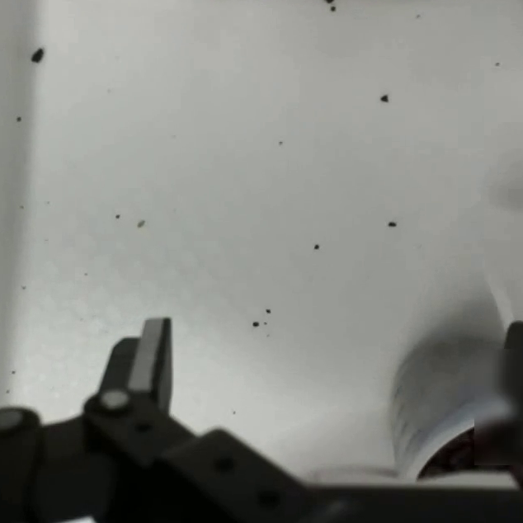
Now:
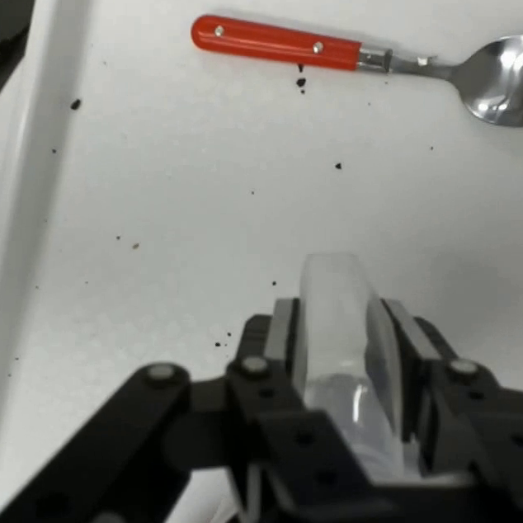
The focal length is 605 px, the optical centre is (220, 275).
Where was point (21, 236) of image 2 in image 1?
out of view
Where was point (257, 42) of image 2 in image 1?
out of view
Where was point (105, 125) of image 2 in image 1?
[81, 78]
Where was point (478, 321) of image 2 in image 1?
out of view
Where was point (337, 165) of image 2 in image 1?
[383, 97]
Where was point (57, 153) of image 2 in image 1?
[23, 120]
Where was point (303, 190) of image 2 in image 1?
[343, 133]
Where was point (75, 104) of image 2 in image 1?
[37, 55]
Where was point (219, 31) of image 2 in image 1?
out of view
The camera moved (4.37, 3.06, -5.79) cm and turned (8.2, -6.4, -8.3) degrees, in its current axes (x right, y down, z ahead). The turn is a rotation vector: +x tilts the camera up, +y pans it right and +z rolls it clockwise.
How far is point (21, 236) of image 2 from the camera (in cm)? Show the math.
Same point in image 1: out of view, so can't triangulate
Depth ≈ 34.7 cm
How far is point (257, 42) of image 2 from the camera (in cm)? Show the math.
Same point in image 1: out of view, so can't triangulate
Depth ≈ 30.0 cm
